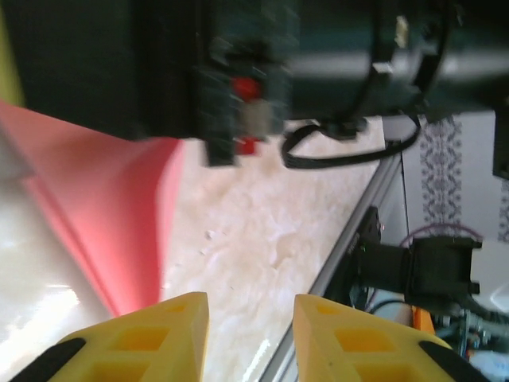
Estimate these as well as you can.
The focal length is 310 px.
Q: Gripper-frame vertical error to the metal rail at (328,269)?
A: Down by 16.8 cm.
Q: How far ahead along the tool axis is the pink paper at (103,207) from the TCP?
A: ~6.3 cm.
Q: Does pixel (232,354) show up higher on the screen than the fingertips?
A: No.
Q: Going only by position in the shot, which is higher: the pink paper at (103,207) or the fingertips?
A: The pink paper at (103,207).
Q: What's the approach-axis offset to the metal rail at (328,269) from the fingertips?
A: ~22.1 cm.
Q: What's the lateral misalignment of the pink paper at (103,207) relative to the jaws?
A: Left by 7.2 cm.
